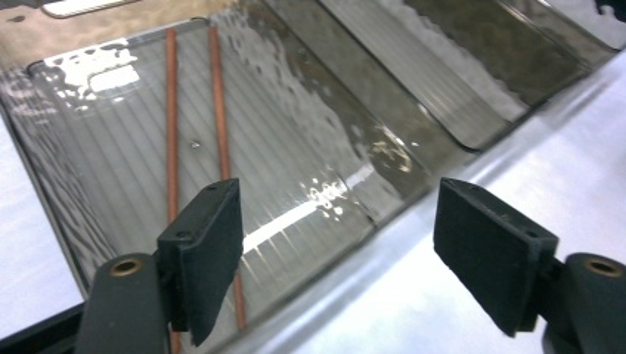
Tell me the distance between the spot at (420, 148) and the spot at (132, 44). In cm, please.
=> 25.0
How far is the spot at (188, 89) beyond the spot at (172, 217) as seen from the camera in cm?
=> 5.5
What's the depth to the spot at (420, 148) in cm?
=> 20.3
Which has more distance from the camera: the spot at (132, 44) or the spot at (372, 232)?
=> spot at (132, 44)
